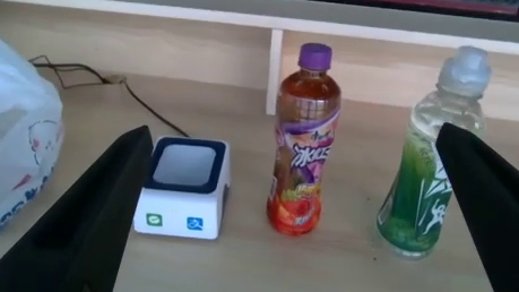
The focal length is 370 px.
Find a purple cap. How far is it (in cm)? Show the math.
Position in the image: (314, 53)
Edges: (300, 56), (330, 56)
Apparent size = 330 − 300 = 30 px
True size ≈ 2.5 cm
Depth = focal length × true size ÷ apparent size = 370 × 2.5 ÷ 30 = 30.8 cm
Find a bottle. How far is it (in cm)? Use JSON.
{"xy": [411, 215], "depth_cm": 37.3}
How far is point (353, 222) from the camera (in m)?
0.455
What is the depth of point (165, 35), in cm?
72.4
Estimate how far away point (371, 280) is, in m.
0.386
